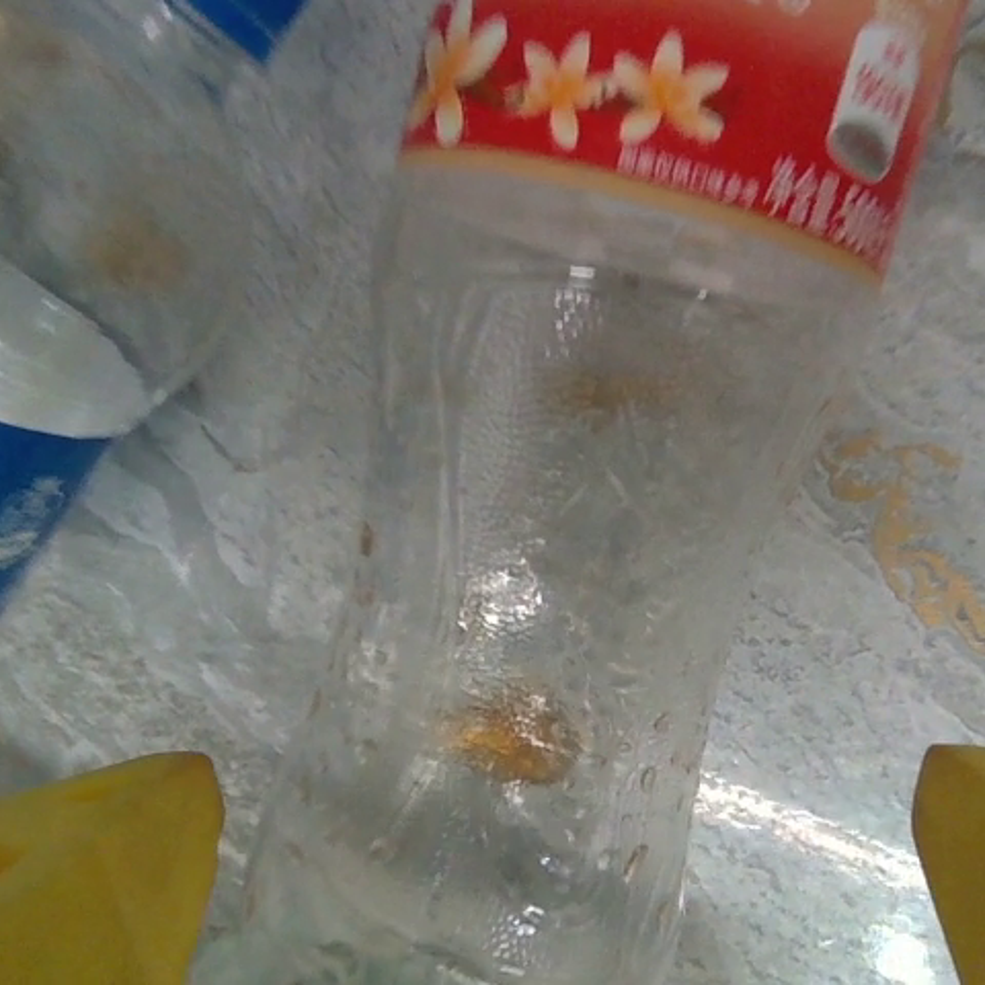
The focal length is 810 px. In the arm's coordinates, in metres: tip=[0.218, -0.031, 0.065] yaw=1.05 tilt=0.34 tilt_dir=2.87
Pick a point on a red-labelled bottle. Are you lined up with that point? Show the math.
Red-labelled bottle: at (563, 557)
Spot straight below the gripper: (588, 654)
Error right in the image ≈ -0.005 m
Error up in the image ≈ 0.018 m
Image right, in the arm's axes = (cos(yaw), sin(yaw)) = (cos(1.05), sin(1.05)) = (0.498, 0.867)
Image up, in the arm's axes = (-sin(yaw), cos(yaw)) = (-0.867, 0.498)
Move = error right · image right + error up · image up = -0.005 · (0.498, 0.867) + 0.018 · (-0.867, 0.498) = (-0.018, 0.005) m
Target = tip + move = (0.218, -0.031) + (-0.018, 0.005) = (0.200, -0.026) m
Distance to move = √((-0.018)² + 0.005²) = 0.019 m
Lined up (within 0.02 m)? 0.019 < 0.02, so yes
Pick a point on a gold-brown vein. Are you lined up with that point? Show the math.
Gold-brown vein: at (953, 585)
Spot straight below the gripper: (588, 654)
Error right in the image ≈ 0.062 m
Error up in the image ≈ 0.014 m
Image right, in the arm's axes = (cos(yaw), sin(yaw)) = (cos(1.05), sin(1.05)) = (0.498, 0.867)
Image up, in the arm's axes = (-sin(yaw), cos(yaw)) = (-0.867, 0.498)
Move = error right · image right + error up · image up = 0.062 · (0.498, 0.867) + 0.014 · (-0.867, 0.498) = (0.019, 0.061) m
Target = tip + move = (0.218, -0.031) + (0.019, 0.061) = (0.237, 0.030) m
Distance to move = √(0.019² + 0.061²) = 0.064 m
Lined up (within 0.02 m)? 0.064 ≥ 0.02, so no
